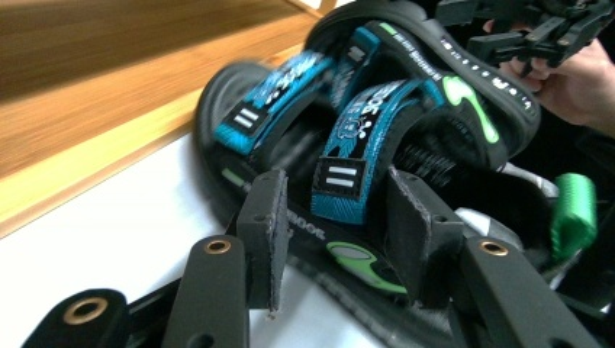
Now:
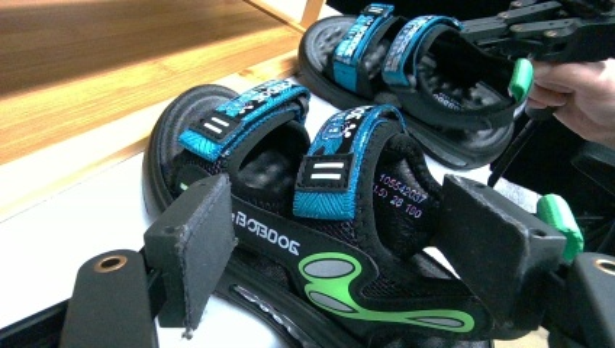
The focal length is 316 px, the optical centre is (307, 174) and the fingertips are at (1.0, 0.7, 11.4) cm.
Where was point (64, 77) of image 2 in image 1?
[114, 66]
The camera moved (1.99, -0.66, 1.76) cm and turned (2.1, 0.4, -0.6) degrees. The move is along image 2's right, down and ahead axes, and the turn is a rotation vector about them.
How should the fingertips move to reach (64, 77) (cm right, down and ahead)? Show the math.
Match in image 1: (114, 66)
Lens distortion: small
Without the rotation = (114, 66) rotated by (-2.1, -0.4, 0.6) degrees = (114, 76)
Parallax in x = 114 − 64 = 50 px
Pixels from centre = 114 − 307 = -193 px
Depth = (focal length × move right − pixels from centre × move ahead) / parallax = (316 × 1.99 − (-193) × 1.76) / 50 = (628.84 − (-339.68)) / 50 = 968.52 / 50 = 19.4 cm
Right of the camera ≈ -15.1 cm
Down from the camera ≈ -6.0 cm
From the fingertips = (right, down, depth) − fingertips = (-15.1, -6.0, 19.4) − (1.0, 0.7, 11.4) = (-16.1, -6.7, 8.0) cm
Between the fingers? no
